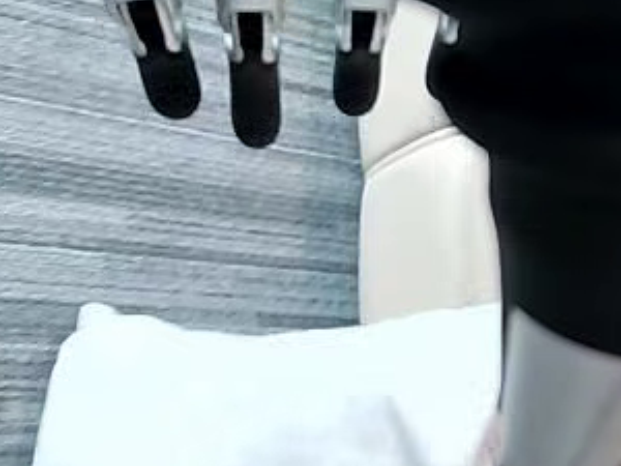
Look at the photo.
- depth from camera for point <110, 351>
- ~0.422 metres
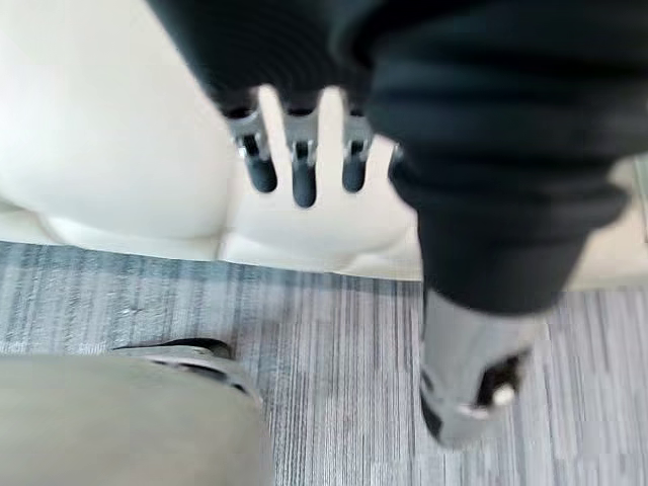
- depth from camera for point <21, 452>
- ~0.114 metres
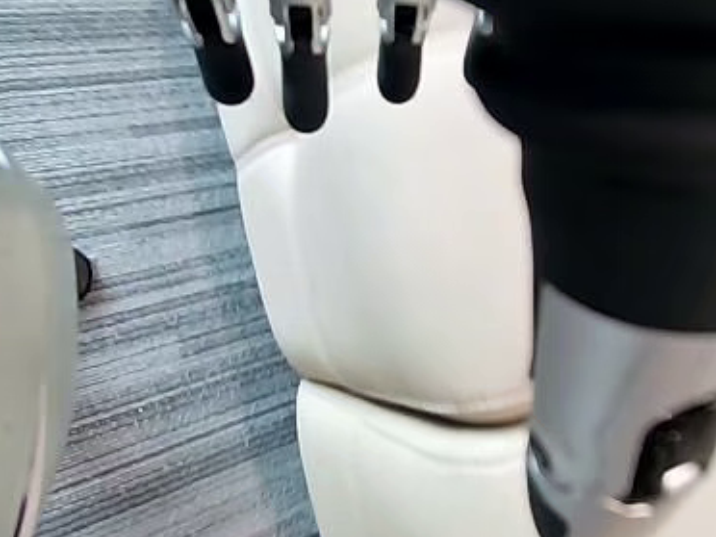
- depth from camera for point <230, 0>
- ~0.142 metres
